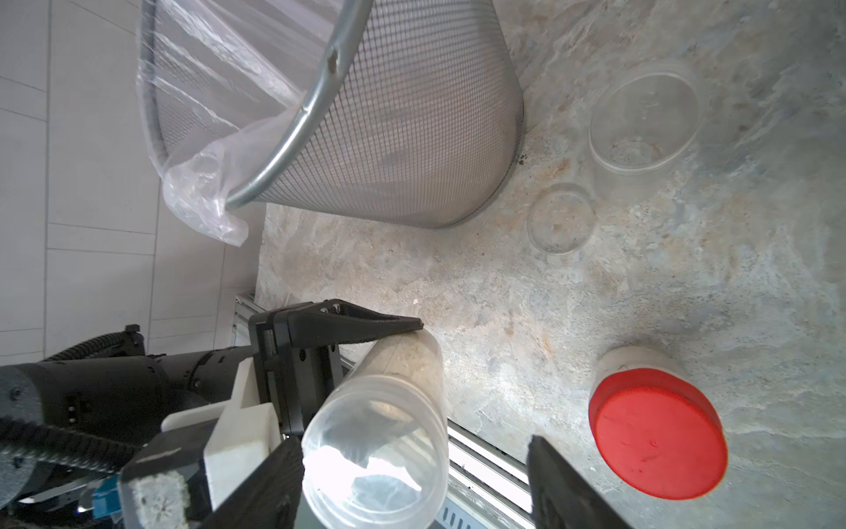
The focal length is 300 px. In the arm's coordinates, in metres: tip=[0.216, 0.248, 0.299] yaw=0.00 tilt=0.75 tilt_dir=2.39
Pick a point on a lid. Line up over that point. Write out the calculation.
Lid: at (656, 428)
Spot straight below the gripper: (430, 435)
Gap right in the picture ≈ 0.076 m
Gap up in the picture ≈ -0.032 m (measured parallel to the ground, though from here the point appears above the landing spot)
Picture right, in the arm's axes = (cos(yaw), sin(yaw)) = (cos(0.00), sin(0.00)) = (1.000, 0.000)
Picture up, in the arm's axes = (-sin(yaw), cos(yaw)) = (0.000, 1.000)
Move = gap right · picture right + gap up · picture up = 0.076 · (1.000, 0.000) + (-0.032) · (0.000, 1.000) = (0.076, -0.032) m
New position = tip + move = (0.216, 0.248) + (0.076, -0.032) = (0.292, 0.216) m
Distance to move = √(0.076² + (-0.032)²) = 0.082 m
Lined up already (within 0.02 m)? 0.082 ≥ 0.02, so no
